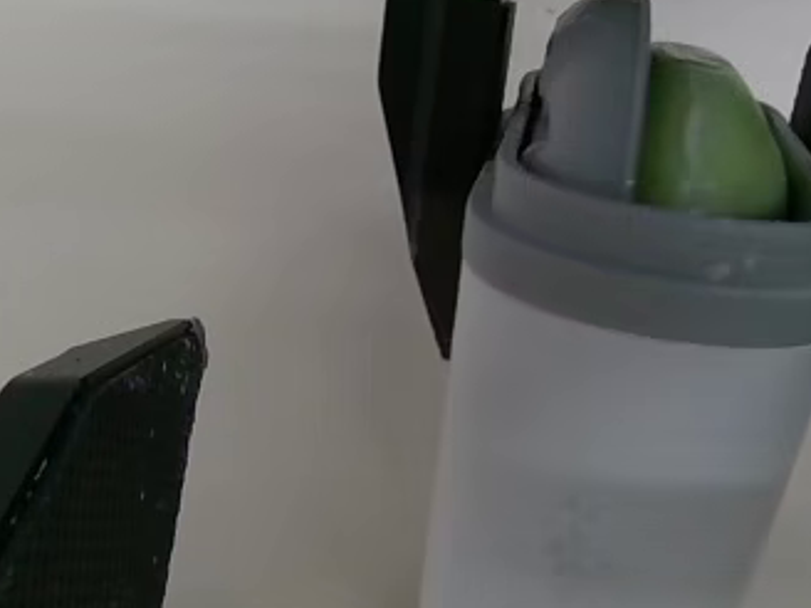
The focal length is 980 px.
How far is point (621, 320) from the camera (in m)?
0.097
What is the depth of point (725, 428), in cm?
10.1
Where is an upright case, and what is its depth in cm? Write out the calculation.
Position in the image: (631, 451)
Opposite edges: (457, 315), (799, 444)
Size in pixels = √((799 − 457)² + (444 − 315)²) = 366 px
Actual size ≈ 4.1 cm
Depth = focal length × actual size ÷ size in pixels = 980 × 4.1 ÷ 366 = 11.0 cm
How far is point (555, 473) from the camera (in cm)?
10.5
